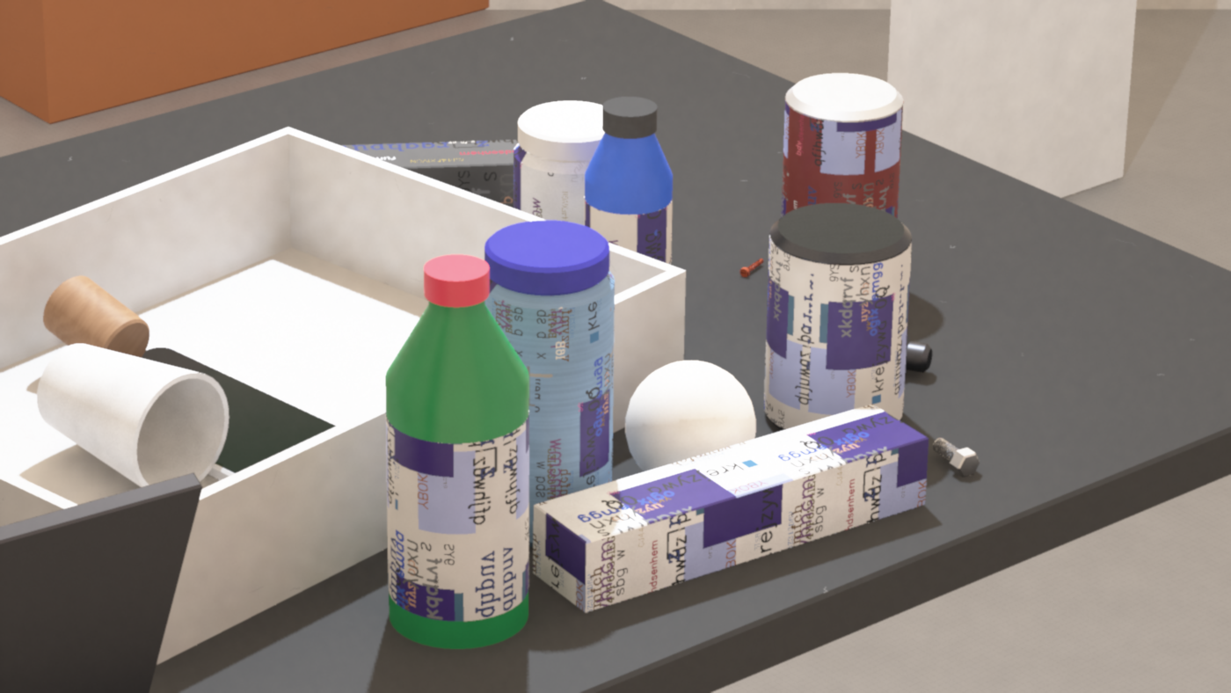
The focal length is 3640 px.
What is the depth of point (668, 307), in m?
1.931
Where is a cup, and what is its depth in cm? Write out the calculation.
Pixel: (134, 412)
Edge pixels: (37, 396), (223, 443)
Size in the image = √((223 − 37)² + (443 − 396)²) = 192 px
True size ≈ 9.8 cm
Depth = focal length × true size / size in the image = 3640 × 9.8 / 192 = 185.8 cm
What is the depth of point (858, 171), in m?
2.027
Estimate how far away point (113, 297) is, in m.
1.957
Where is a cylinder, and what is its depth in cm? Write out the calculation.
Pixel: (94, 318)
Edge pixels: (82, 343), (116, 299)
Size in the image = √((116 − 82)² + (343 − 299)²) = 56 px
True size ≈ 3.0 cm
Depth = focal length × true size / size in the image = 3640 × 3.0 / 56 = 195.0 cm
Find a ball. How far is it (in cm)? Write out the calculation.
Pixel: (687, 414)
Edge pixels: (625, 427), (745, 391)
Size in the image = √((745 − 625)² + (427 − 391)²) = 125 px
True size ≈ 6.3 cm
Depth = focal length × true size / size in the image = 3640 × 6.3 / 125 = 183.5 cm
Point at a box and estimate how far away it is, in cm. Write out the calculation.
Pixel: (728, 506)
Edge pixels: (534, 566), (928, 448)
Size in the image = √((928 − 534)² + (566 − 448)²) = 411 px
True size ≈ 21.5 cm
Depth = focal length × true size / size in the image = 3640 × 21.5 / 411 = 190.4 cm
